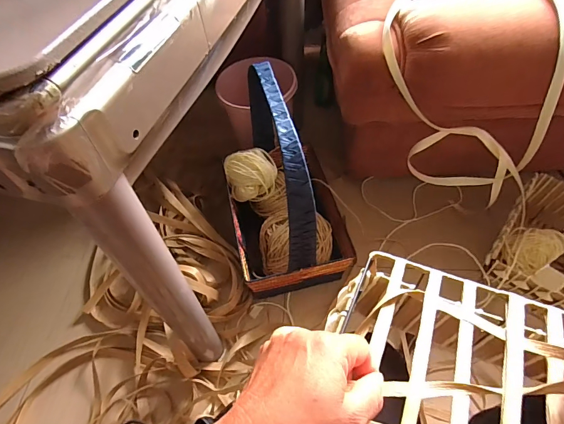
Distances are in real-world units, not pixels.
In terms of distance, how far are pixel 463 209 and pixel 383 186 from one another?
250 millimetres

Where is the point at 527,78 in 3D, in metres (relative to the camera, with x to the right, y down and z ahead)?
(0.489, -0.265, 0.732)

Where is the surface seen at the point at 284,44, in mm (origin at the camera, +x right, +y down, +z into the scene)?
(7, -509, 1119)

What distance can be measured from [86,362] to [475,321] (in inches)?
35.56

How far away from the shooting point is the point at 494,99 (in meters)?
0.763

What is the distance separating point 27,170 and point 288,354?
0.869 ft

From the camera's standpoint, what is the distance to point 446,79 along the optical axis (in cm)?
75.0

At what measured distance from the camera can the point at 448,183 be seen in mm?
948

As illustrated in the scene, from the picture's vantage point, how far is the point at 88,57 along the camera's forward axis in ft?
1.002

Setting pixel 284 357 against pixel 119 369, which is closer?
pixel 284 357

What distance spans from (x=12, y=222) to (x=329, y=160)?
1.048 metres

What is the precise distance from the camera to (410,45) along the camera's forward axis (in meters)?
0.740

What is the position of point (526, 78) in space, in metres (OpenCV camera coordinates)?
(0.487, -0.266, 0.733)

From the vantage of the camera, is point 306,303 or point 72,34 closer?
point 72,34

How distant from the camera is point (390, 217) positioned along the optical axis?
3.607 feet

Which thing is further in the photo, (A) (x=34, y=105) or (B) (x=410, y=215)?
(B) (x=410, y=215)

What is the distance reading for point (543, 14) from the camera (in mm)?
696

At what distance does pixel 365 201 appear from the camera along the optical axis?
1155 millimetres

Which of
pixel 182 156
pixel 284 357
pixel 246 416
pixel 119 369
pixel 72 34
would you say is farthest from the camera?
pixel 182 156

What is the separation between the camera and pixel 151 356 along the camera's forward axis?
0.878 meters

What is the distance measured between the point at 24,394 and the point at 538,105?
51.19 inches

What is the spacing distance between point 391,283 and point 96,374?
0.804 metres

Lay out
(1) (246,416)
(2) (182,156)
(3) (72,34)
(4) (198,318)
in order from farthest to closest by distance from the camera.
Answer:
(2) (182,156) > (4) (198,318) > (3) (72,34) > (1) (246,416)
